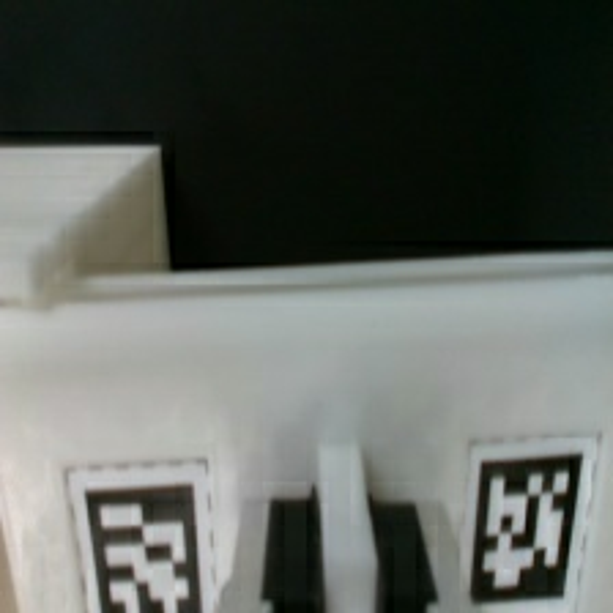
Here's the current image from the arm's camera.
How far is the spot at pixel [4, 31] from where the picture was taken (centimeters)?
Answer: 12.9 cm
